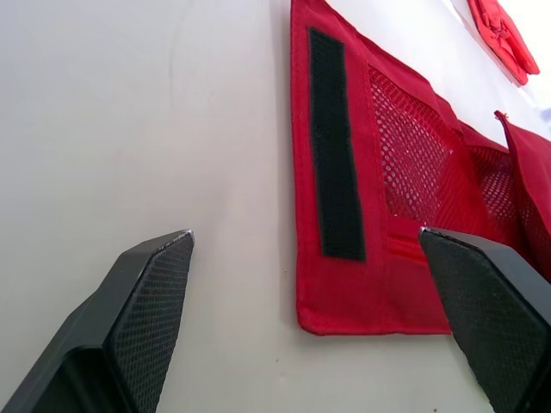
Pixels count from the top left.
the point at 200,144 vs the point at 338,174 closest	the point at 200,144
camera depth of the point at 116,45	10.9 centimetres
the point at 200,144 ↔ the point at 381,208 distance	8.3 centimetres
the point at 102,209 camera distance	9.1 centimetres
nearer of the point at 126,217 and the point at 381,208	the point at 126,217
